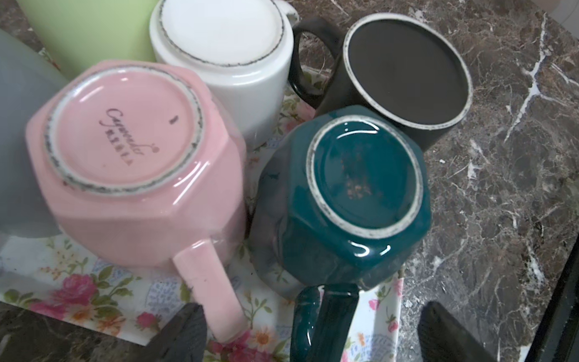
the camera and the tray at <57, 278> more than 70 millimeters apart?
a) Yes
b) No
a
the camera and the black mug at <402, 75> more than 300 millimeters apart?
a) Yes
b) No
b
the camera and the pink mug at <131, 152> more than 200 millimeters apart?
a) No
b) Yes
a
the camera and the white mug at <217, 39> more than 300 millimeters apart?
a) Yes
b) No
b
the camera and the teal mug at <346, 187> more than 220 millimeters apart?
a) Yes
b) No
b
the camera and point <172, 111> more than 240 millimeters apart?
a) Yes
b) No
b
